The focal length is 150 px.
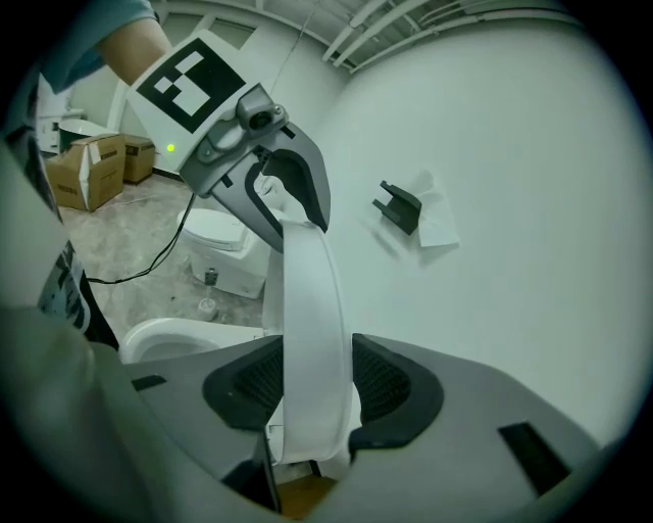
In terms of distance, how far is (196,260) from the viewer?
0.888 meters

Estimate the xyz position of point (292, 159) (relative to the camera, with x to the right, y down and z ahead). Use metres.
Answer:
(-0.031, -0.099, 0.135)

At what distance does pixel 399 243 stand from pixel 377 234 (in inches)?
4.37

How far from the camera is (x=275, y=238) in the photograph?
0.141 meters

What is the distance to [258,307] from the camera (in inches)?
42.98

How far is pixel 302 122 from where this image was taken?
1655 mm

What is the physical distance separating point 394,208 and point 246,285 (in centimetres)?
103.3

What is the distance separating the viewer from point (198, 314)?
763 millimetres

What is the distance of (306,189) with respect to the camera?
0.154 meters

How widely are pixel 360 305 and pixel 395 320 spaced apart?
0.499 feet

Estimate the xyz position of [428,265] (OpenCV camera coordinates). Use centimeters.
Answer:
(29.1, 1.3, 38.7)

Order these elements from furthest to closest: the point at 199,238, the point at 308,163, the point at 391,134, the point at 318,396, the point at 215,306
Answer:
1. the point at 215,306
2. the point at 199,238
3. the point at 391,134
4. the point at 308,163
5. the point at 318,396

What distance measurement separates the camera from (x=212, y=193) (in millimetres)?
103

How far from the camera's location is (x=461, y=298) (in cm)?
29.3

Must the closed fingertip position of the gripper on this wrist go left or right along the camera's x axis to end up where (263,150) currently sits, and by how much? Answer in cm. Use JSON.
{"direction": "left", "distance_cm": 4.6}

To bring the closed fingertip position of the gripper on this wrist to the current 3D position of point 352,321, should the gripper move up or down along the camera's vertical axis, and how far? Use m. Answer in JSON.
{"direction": "down", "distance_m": 0.182}

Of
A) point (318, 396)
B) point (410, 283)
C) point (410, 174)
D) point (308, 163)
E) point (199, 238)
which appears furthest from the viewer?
point (199, 238)

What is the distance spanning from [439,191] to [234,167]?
20.39 inches

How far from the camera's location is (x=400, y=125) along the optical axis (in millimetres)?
558

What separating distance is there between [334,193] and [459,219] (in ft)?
2.425

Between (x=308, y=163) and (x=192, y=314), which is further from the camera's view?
(x=192, y=314)

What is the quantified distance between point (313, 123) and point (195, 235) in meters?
2.058

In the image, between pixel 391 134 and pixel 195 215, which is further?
pixel 195 215

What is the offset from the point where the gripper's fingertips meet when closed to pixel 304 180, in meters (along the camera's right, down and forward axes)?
(-0.013, -0.136, 0.044)

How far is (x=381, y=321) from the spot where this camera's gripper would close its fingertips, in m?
0.436

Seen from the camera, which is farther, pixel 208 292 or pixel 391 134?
pixel 208 292

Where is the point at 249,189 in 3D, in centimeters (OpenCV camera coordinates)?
(-6.3, -6.0, 11.7)
